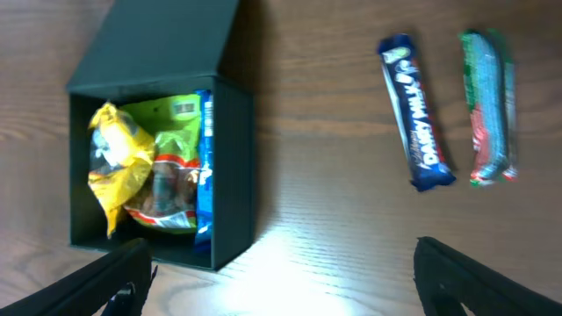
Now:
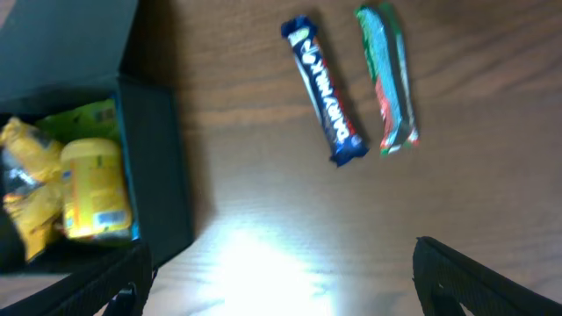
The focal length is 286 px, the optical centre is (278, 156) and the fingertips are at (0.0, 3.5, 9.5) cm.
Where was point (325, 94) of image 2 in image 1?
[417, 117]
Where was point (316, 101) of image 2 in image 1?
[403, 121]
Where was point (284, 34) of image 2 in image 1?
[379, 51]
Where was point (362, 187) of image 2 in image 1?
[441, 216]
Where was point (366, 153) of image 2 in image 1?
[452, 181]
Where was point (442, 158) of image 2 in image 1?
[540, 199]
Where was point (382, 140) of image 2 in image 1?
[472, 171]
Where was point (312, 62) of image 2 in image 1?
[407, 83]
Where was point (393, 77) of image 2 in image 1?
[499, 108]
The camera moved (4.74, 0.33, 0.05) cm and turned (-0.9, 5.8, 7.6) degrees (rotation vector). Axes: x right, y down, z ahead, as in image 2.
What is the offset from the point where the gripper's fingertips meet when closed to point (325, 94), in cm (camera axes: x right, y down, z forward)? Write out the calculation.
Same point in image 1: (417, 117)
Lens distortion: small
Without the rotation = (417, 117) rotated by (0.9, -5.8, -7.6) degrees = (377, 99)
Parallax in x = 377 − 325 = 52 px
Pixels from centre = 377 − 278 = 99 px
Depth = (focal length × move right − pixels from centre × move ahead) / parallax = (286 × 4.74 − 99 × 0.05) / 52 = (1355.64 − 4.95) / 52 = 1350.69 / 52 = 26.0 cm
Right of the camera = (x − centre x) × depth / focal length = (325 − 278) × 26.0 / 286 = 4.3 cm
Down from the camera = (y − centre y) × depth / focal length = (94 − 156) × 26.0 / 286 = -5.6 cm
From the fingertips = (right, down, depth) − fingertips = (4.3, -5.6, 26.0) − (0.0, 3.5, 9.5) = (4.3, -9.1, 16.5) cm
Would closing now pinch that exact spot? no
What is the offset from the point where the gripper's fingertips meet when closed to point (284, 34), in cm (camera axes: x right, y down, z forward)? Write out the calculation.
Same point in image 1: (379, 51)
Lens distortion: small
Without the rotation = (379, 51) rotated by (0.9, -5.8, -7.6) degrees = (333, 39)
Parallax in x = 333 − 284 = 49 px
Pixels from centre = 333 − 278 = 55 px
Depth = (focal length × move right − pixels from centre × move ahead) / parallax = (286 × 4.74 − 55 × 0.05) / 49 = (1355.64 − 2.75) / 49 = 1352.89 / 49 = 27.6 cm
Right of the camera = (x − centre x) × depth / focal length = (284 − 278) × 27.6 / 286 = 0.6 cm
Down from the camera = (y − centre y) × depth / focal length = (34 − 156) × 27.6 / 286 = -11.8 cm
From the fingertips = (right, down, depth) − fingertips = (0.6, -11.8, 27.6) − (0.0, 3.5, 9.5) = (0.6, -15.3, 18.1) cm
Would closing now pinch that exact spot? no
